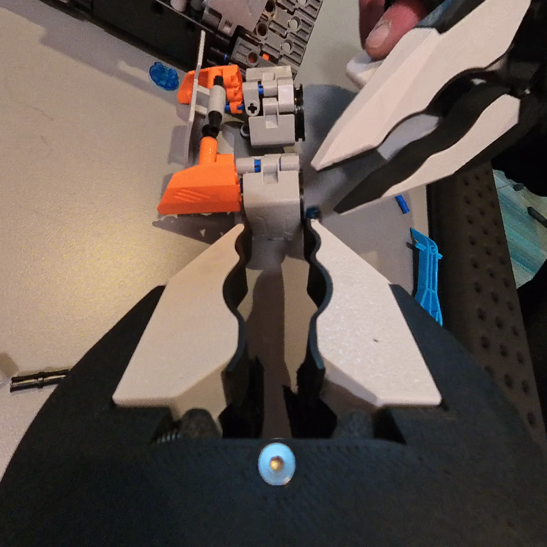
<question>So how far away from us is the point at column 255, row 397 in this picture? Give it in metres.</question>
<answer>0.15 metres</answer>
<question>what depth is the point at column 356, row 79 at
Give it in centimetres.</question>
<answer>14 centimetres</answer>
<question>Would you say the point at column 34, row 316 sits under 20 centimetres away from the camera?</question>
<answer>yes</answer>
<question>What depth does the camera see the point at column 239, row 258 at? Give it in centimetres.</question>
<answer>10 centimetres</answer>
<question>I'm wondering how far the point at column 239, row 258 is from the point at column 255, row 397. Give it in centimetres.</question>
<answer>8 centimetres</answer>
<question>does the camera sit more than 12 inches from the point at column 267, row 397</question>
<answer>no</answer>
